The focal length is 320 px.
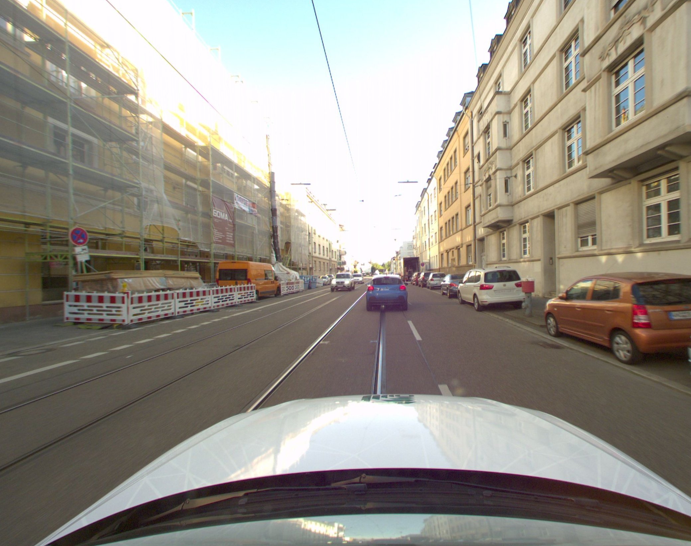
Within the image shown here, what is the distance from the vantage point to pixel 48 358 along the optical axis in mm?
7383

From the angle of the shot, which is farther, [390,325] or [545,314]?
[390,325]

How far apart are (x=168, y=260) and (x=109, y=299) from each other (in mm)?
6679

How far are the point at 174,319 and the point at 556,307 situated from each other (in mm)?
12954

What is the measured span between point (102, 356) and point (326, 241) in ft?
206

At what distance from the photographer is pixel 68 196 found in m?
12.0

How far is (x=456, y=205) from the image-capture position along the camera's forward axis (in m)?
32.1

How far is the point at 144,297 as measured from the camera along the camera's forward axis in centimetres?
1221

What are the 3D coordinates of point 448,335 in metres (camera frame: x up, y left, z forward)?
(-1.53, -2.59, 7.77)

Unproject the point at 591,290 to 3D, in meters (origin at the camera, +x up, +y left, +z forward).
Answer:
(-0.35, -4.90, 5.85)

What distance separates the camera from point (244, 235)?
1106 inches

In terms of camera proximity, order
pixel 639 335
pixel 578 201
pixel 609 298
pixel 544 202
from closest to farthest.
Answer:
pixel 639 335, pixel 609 298, pixel 578 201, pixel 544 202

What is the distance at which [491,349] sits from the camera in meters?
6.20

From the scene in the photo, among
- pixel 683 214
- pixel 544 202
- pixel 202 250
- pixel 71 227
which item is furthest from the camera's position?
pixel 202 250

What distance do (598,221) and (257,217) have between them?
936 inches

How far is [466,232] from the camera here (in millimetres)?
28574

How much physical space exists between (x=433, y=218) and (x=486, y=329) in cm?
4241

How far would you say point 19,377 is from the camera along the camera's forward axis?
5.90m

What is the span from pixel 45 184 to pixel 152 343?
7.17 m

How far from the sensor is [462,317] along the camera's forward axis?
10796 millimetres

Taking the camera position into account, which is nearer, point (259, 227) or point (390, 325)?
point (390, 325)

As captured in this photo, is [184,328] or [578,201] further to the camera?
[578,201]

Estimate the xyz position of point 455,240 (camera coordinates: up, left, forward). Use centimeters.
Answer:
(335, -1171, 3256)
